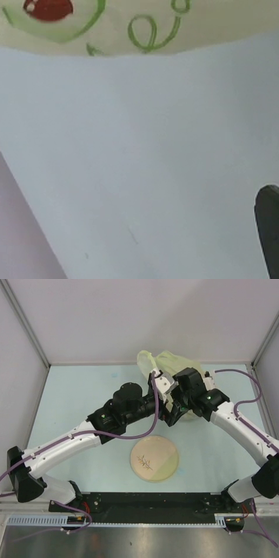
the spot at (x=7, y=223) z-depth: 817 millimeters.
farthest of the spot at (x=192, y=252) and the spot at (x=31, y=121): The spot at (x=31, y=121).
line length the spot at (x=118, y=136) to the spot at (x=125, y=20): 349 millimeters.
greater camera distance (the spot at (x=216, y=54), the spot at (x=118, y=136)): The spot at (x=118, y=136).
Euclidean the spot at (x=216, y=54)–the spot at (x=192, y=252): 226 millimeters.
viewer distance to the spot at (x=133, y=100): 509 millimeters.
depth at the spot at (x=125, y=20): 203 millimeters.
